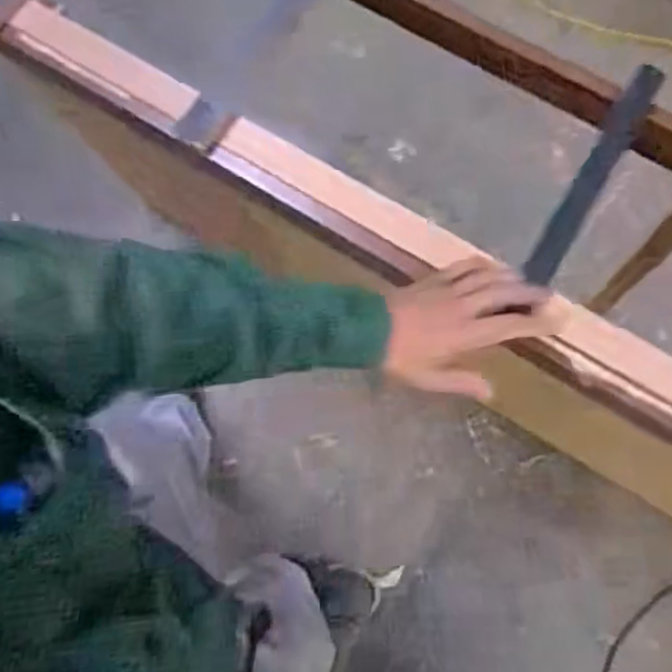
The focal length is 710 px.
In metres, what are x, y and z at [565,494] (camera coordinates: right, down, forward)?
(0.439, 0.300, 1.362)

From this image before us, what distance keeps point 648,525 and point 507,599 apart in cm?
29.7

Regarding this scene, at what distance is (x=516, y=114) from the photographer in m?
1.451

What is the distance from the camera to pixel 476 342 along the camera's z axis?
58.6 cm

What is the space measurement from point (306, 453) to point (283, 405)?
0.104 meters

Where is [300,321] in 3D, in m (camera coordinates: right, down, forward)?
(-0.027, -0.012, 0.553)

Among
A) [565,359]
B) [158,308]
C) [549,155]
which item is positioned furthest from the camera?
[549,155]

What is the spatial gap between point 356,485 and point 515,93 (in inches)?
34.08

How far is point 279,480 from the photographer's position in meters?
1.379

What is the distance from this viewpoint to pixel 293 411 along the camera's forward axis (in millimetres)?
1412

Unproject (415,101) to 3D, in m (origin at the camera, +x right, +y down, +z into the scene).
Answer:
(0.172, -0.511, 1.493)

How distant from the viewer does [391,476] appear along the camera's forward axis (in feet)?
4.564

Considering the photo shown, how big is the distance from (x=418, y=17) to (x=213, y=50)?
819mm

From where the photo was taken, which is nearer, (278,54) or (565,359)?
(565,359)

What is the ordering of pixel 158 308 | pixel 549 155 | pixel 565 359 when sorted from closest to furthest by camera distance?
pixel 158 308
pixel 565 359
pixel 549 155

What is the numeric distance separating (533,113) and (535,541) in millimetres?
865

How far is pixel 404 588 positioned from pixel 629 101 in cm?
97.7

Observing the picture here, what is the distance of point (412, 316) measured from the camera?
591 millimetres

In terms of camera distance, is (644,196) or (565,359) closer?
(565,359)

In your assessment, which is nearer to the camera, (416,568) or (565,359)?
(565,359)

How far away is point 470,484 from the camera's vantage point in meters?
1.389

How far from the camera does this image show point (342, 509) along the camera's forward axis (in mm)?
1378

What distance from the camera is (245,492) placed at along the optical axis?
1.369m
